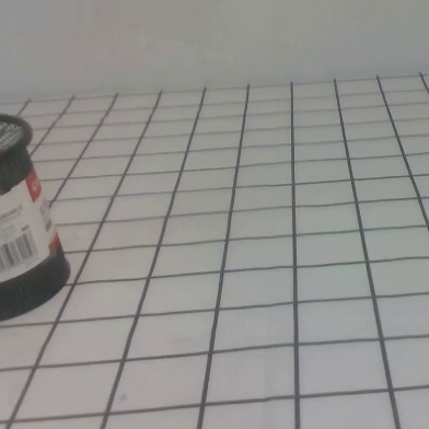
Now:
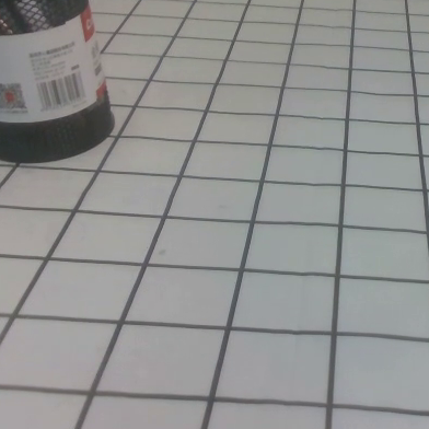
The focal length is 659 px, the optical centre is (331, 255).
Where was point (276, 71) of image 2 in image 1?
[223, 196]
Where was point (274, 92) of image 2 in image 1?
[222, 217]
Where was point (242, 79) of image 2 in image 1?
[191, 208]
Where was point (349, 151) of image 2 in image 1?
[298, 267]
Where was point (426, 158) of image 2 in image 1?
[372, 263]
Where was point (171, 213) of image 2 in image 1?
[130, 355]
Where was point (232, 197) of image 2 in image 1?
[189, 329]
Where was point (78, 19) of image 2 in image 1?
[23, 183]
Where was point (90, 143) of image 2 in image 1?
[47, 295]
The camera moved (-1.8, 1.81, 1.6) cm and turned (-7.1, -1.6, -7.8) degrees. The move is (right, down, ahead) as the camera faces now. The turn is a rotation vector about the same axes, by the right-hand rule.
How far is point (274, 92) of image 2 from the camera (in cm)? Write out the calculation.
Same point in image 1: (222, 217)
Lens distortion: small
Corrected for the turn = (222, 217) rotated by (7.1, 1.6, 7.8) degrees = (251, 121)
Disparity in y = 121 − 92 = 29 px
Pixels from centre = 121 − 255 = -134 px
Depth = (focal length × move down − pixels from centre × move ahead) / disparity = (659 × 1.81 − (-134) × 1.6) / 29 = (1192.79 − (-214.4)) / 29 = 1407.19 / 29 = 48.5 cm
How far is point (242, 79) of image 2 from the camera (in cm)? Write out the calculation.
Same point in image 1: (191, 208)
Lens distortion: small
Corrected for the turn = (191, 208) rotated by (7.1, 1.6, 7.8) degrees = (221, 108)
Disparity in y = 108 − 79 = 29 px
Pixels from centre = 108 − 255 = -147 px
Depth = (focal length × move down − pixels from centre × move ahead) / disparity = (659 × 1.81 − (-147) × 1.6) / 29 = (1192.79 − (-235.2)) / 29 = 1427.99 / 29 = 49.2 cm
